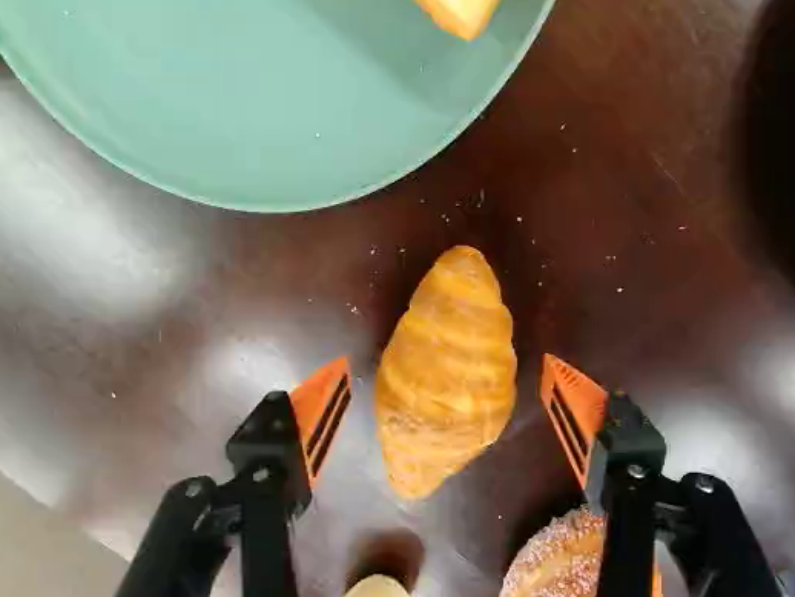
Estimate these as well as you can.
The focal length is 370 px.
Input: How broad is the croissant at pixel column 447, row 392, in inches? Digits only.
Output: 2.5
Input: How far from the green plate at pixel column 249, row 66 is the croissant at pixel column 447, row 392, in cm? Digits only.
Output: 16.0
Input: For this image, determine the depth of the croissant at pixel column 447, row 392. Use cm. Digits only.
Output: 15.9
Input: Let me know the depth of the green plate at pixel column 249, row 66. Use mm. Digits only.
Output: 151
